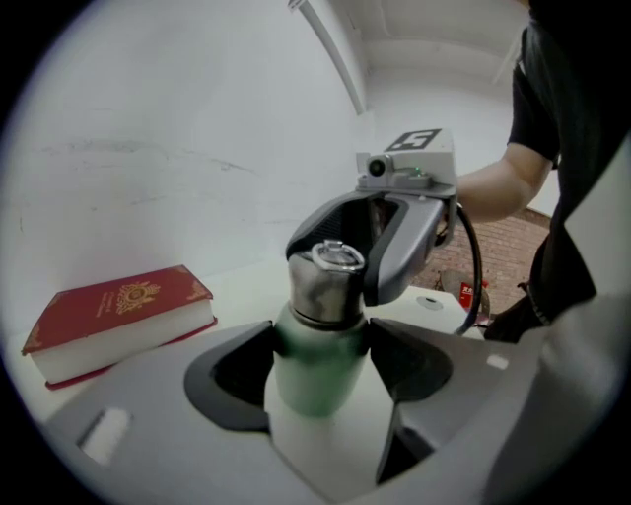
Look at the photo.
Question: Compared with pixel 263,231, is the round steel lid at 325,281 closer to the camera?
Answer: yes

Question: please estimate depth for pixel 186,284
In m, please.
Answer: Looks like 0.19 m.

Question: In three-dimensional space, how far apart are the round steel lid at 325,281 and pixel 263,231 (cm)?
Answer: roughly 45 cm

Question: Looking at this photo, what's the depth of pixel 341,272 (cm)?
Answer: I'd say 8 cm.

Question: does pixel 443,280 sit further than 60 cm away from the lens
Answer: yes

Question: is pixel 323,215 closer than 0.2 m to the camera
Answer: yes

